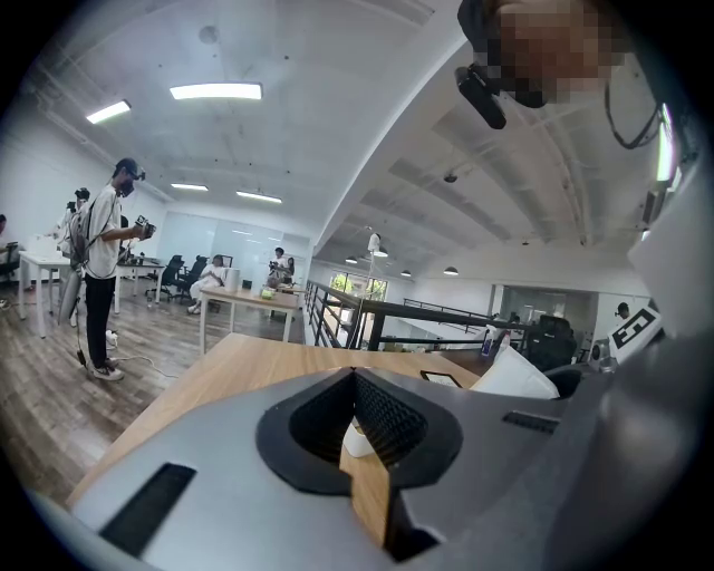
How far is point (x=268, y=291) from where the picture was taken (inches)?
Around 65.6 in.
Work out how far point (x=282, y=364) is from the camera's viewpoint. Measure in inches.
Around 21.5 in.
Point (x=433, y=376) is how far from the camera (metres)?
Around 0.626 m.
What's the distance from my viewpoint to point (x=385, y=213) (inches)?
Around 183.0 in.
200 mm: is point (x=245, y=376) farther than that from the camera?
Yep.
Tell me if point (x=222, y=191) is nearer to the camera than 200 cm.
Nope.
